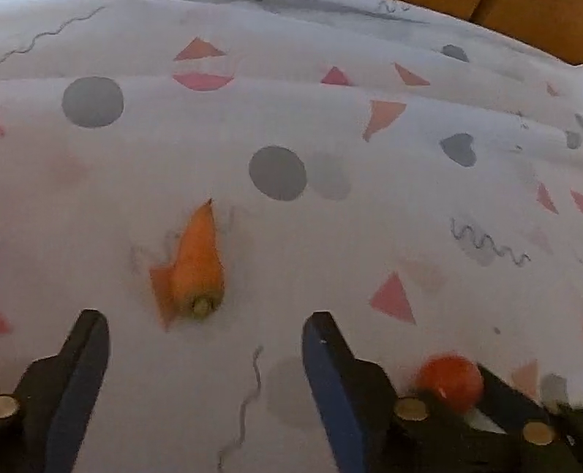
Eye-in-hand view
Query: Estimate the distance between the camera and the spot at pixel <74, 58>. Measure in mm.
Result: around 222 millimetres
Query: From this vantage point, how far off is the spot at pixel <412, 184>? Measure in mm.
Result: around 261 millimetres
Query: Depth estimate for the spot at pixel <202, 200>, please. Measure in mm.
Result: around 205 millimetres
